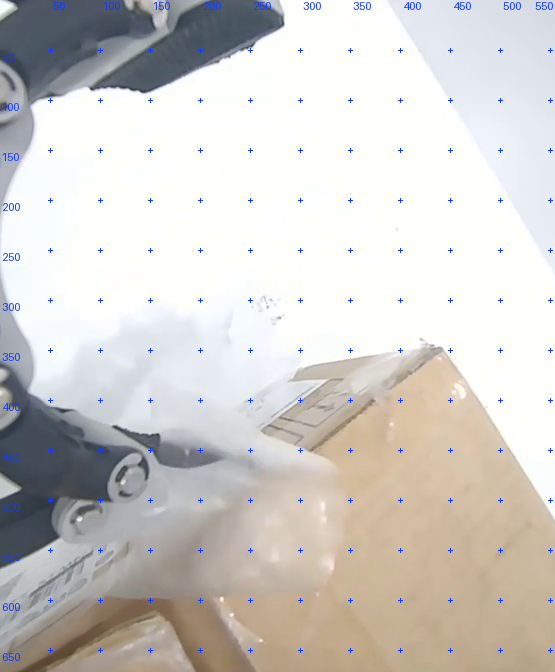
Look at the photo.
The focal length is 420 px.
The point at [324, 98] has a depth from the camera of 36.1 cm.
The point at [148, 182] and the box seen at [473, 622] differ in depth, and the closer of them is the box seen at [473, 622].
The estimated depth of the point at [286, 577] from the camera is 12.5 cm.
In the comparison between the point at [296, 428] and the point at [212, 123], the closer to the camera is the point at [296, 428].
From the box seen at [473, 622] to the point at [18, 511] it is 15.2 cm.
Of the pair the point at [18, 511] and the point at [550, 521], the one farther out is the point at [550, 521].
